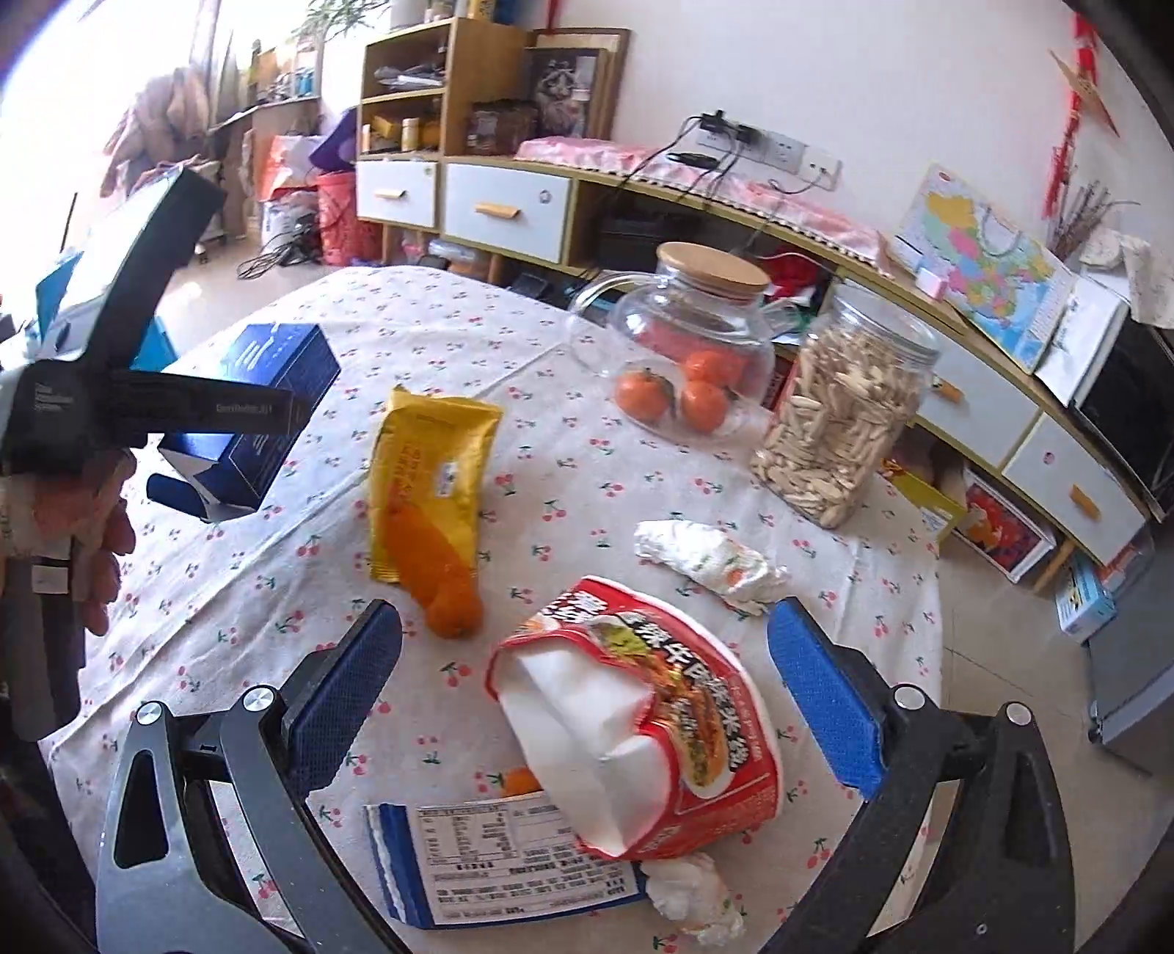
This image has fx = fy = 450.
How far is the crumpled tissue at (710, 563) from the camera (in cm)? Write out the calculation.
Actual size ≈ 3.2 cm
Endpoints: (699, 586), (726, 533)
Size in the image = √((726 − 699)² + (586 − 533)²) = 59 px
Distance = focal length × actual size ÷ size in the image = 450 × 3.2 ÷ 59 = 24.4 cm
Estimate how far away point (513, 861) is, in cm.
11.9
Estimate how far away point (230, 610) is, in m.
0.18
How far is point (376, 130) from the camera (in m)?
0.91
